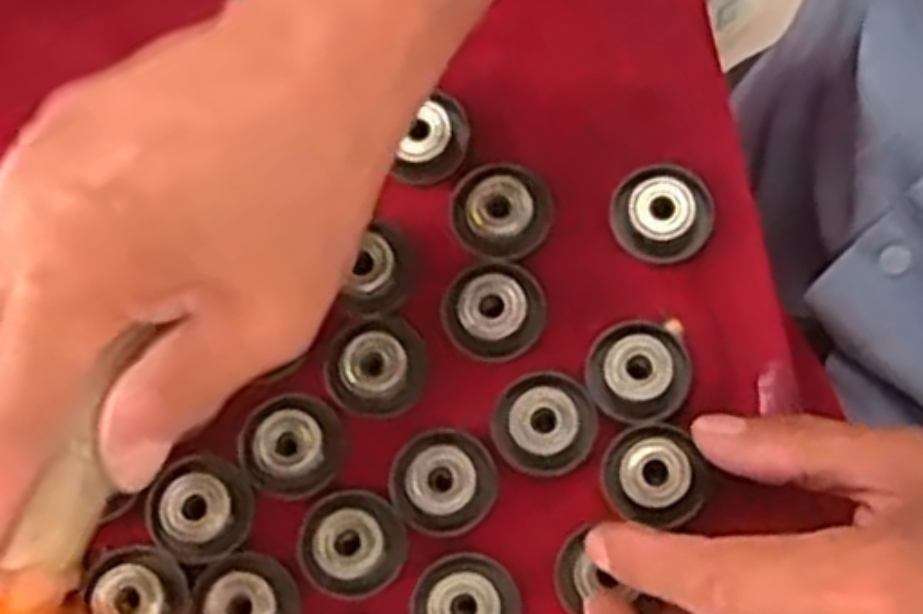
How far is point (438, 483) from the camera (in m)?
0.370
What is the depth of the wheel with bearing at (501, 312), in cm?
38.7
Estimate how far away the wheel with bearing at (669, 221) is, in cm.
39.5
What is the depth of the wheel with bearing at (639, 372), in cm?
38.3
